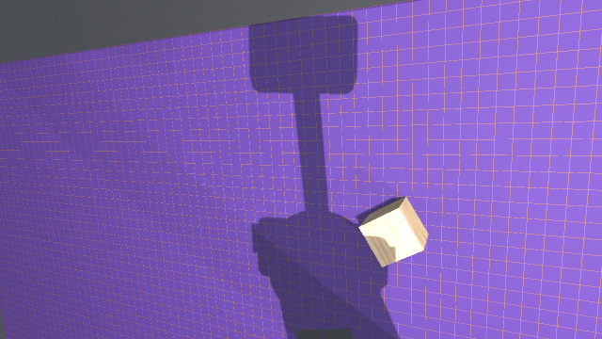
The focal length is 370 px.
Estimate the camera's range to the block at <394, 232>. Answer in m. 0.317
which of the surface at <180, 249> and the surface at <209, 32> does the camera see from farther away surface at <180, 249>
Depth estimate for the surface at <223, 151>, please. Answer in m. 0.424
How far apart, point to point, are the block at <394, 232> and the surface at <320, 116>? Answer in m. 0.133
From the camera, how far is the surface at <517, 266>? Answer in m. 0.320
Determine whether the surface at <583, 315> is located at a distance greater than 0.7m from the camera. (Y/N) N
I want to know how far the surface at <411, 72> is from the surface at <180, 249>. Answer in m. 0.351
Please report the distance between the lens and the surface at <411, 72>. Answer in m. 0.327
